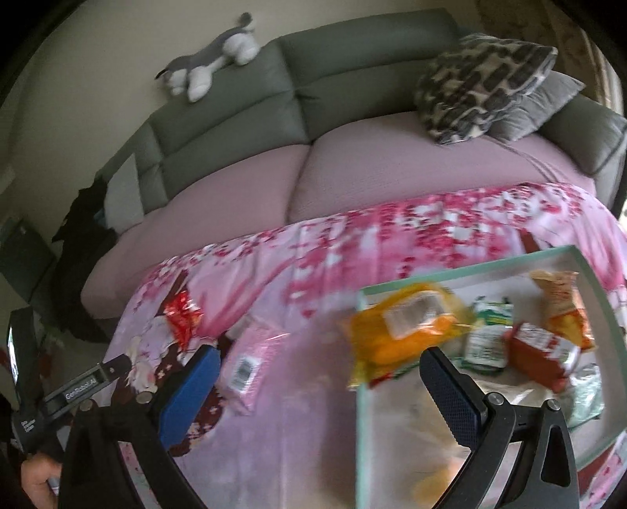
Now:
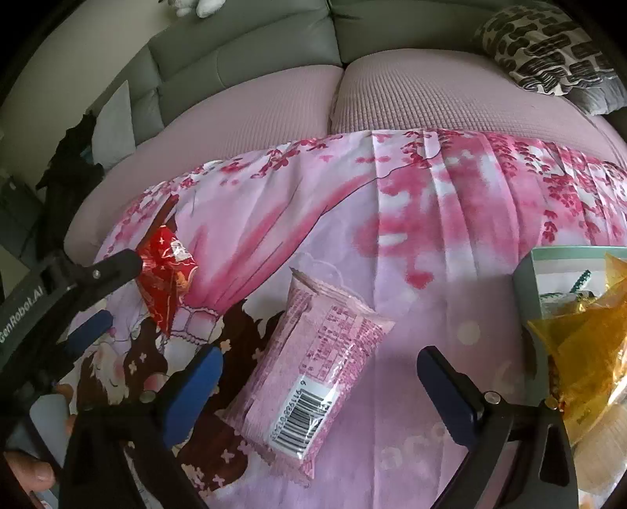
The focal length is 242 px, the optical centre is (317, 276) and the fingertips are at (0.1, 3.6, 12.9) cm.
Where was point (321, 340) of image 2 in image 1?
[251, 338]
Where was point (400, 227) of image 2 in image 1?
[303, 287]
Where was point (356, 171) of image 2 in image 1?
[288, 255]
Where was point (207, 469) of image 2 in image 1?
[201, 421]
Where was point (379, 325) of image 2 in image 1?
[282, 334]
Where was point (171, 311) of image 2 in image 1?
[188, 338]
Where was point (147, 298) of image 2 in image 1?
[175, 330]
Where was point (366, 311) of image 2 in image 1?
[276, 328]
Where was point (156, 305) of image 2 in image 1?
[180, 334]
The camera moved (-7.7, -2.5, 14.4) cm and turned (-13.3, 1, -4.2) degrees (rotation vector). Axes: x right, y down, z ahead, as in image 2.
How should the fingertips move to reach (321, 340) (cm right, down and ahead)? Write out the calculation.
Same point in image 1: (251, 338)
Lens distortion: too large to triangulate
Depth by eye ~ 10.5 cm
Right of the camera = (x - centre x) * depth / focal length = (321 - 317) * 10.5 / 242 = 0.2 cm
Down from the camera = (y - centre y) * depth / focal length = (340 - 276) * 10.5 / 242 = 2.8 cm
Offset = (right, down, depth) - fingertips = (0.2, 2.8, 10.5) - (0.1, 3.6, 12.9) = (0.1, -0.8, -2.4) cm
Would closing now pinch that exact spot? maybe
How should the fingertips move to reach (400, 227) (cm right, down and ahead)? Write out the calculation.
Same point in image 1: (303, 287)
Lens distortion: small
With the camera's turn undone = (303, 287) rotated by (13.3, -1, 4.2) degrees = (300, 229)
Shift in x = 300 - 400 = -100 px
Pixels from centre = 300 - 317 = -17 px
Depth = (focal length * move right - pixels from centre * move ahead) / shift = (242 * (-7.7) - (-17) * 14.4) / (-100) = (-1863.4 - (-244.8)) / (-100) = -1618.6 / (-100) = 16.2 cm
Right of the camera ~ 5.8 cm
Down from the camera ~ -3.5 cm
Offset = (right, down, depth) - fingertips = (5.8, -3.5, 16.2) - (0.1, 3.6, 12.9) = (5.7, -7.1, 3.3) cm
Would closing now pinch that exact spot? no
